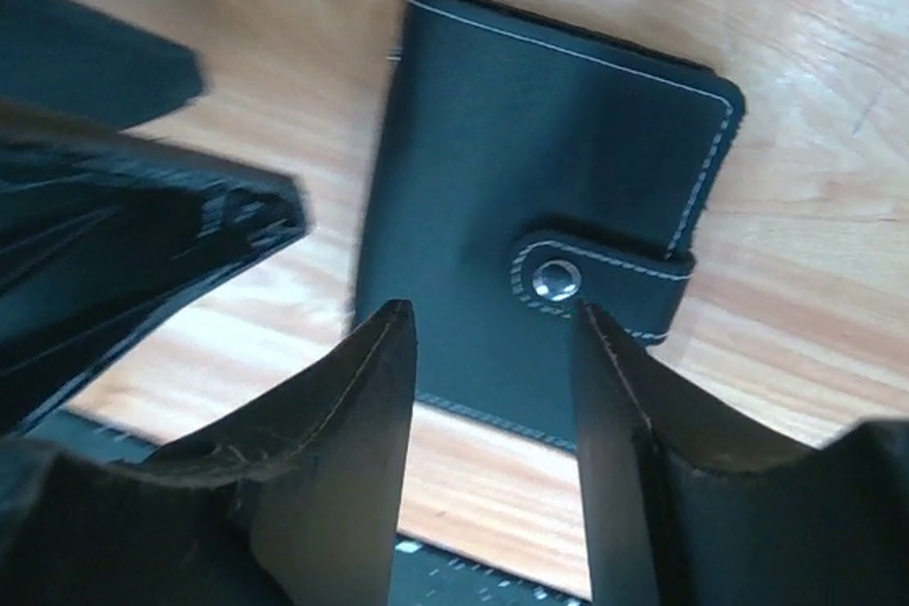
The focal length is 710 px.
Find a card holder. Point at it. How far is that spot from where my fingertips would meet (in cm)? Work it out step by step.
Where the fingertips would meet: at (462, 324), depth: about 14.9 cm
Card holder: at (557, 131), depth: about 15.8 cm
Ahead = object depth - fingertip depth = 15.8 - 14.9 = 0.9 cm
Right of the fingertips: about 2.1 cm
Down from the fingertips: about -4.2 cm
Total distance = sqrt(ahead^2 + right^2 + down^2) = sqrt(0.9^2 + 2.1^2 + (-4.2)^2) = 4.8 cm
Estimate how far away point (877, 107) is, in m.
0.15
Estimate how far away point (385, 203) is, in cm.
17.8
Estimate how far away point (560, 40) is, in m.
0.15
